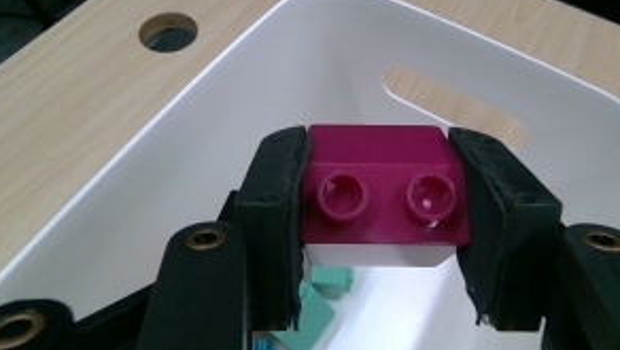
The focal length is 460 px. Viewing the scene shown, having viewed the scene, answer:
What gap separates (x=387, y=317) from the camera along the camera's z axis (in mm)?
283

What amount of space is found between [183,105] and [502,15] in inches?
14.23

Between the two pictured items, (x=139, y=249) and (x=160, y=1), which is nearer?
(x=139, y=249)

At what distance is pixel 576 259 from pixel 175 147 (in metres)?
0.16

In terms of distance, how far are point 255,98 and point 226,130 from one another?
23 mm

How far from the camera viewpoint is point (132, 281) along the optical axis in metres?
0.21

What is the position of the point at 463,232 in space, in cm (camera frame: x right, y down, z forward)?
(3.0, 1.1, 8.9)

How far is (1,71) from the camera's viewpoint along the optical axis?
369 mm

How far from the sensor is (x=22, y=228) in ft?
1.01

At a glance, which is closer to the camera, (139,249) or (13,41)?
(139,249)

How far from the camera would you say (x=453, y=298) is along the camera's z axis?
0.947 feet

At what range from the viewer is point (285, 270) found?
0.08 meters

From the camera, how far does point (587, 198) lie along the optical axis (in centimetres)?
21.8

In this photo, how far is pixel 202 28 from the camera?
0.40 metres

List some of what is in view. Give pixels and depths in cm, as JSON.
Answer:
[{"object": "magenta two-stud brick", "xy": [379, 194], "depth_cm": 9.0}]

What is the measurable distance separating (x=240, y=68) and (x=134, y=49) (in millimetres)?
221

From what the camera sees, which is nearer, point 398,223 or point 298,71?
point 398,223

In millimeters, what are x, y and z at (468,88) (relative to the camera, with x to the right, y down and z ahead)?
(80, -44, 226)
